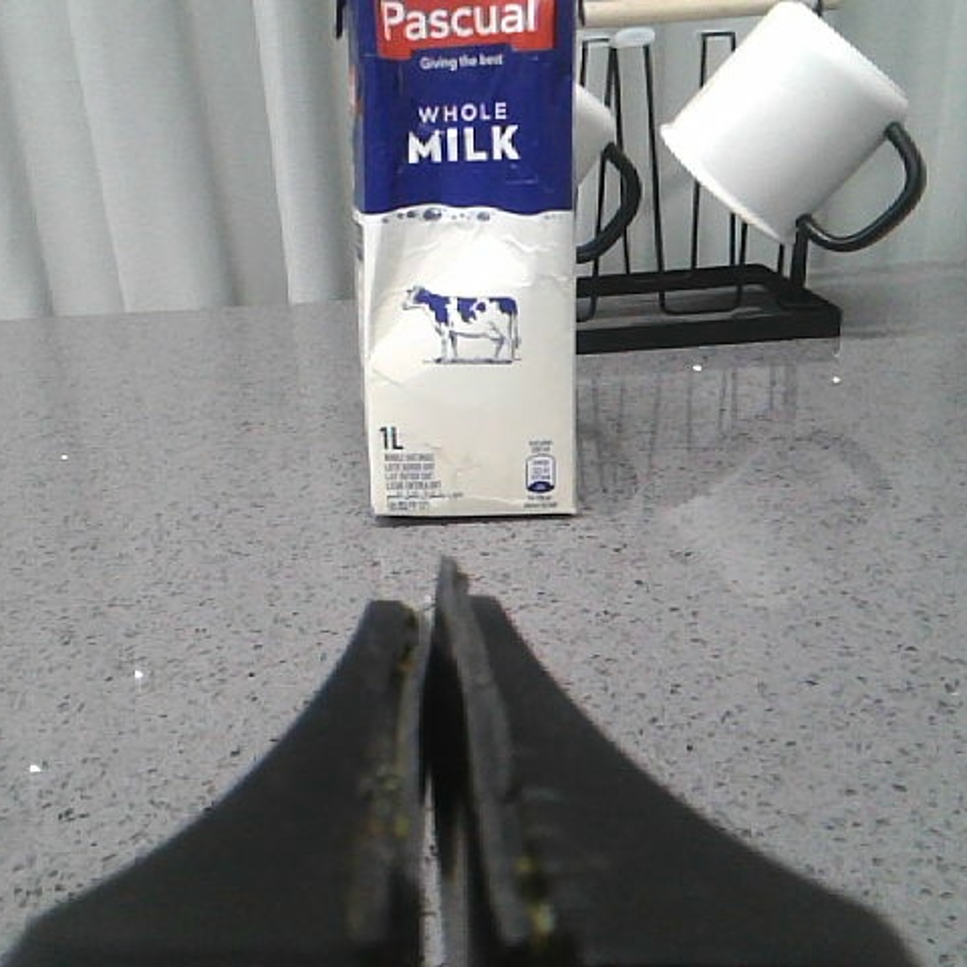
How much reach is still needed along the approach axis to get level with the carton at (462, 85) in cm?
23.0 centimetres.
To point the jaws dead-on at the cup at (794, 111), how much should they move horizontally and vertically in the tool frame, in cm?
Right 18.3 centimetres; up 5.3 centimetres.
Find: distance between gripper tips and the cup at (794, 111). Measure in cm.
44.8 centimetres.
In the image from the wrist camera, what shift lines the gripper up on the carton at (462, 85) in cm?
Right 1.5 centimetres; up 6.7 centimetres.
